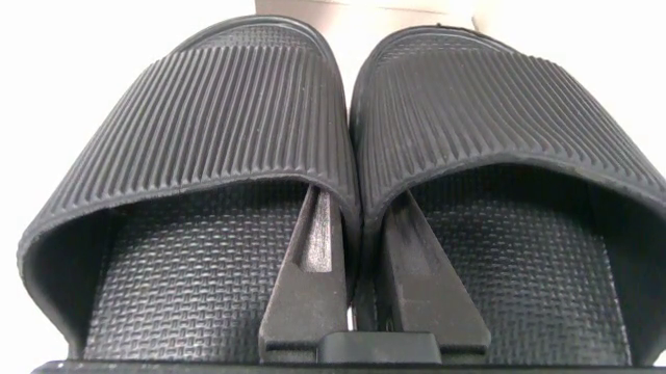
What is the true 3D distance from pixel [495, 233] to pixel [455, 216]? Tell me briefly. Answer: Somewhere around 1.4 centimeters.
What's the distance to pixel [495, 233] from the camera position? Answer in a sentence. Answer: Pixel [495, 233] sits about 10.9 centimeters away.
Pixel [455, 216] — depth? Tell me briefly. Answer: 11.2 centimeters.
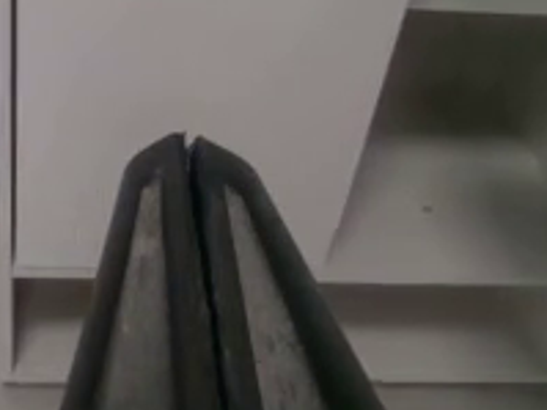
What is the true 3D distance from pixel [325, 180] to pixel [419, 160]? Tell me briefly. Answer: Somewhere around 18.2 centimeters.
What's the distance to pixel [281, 23] from the camera position? Answer in a sentence. Answer: Pixel [281, 23] sits about 48.6 centimeters away.
Pixel [432, 328] — depth? Tell me briefly. Answer: 75.5 centimeters.
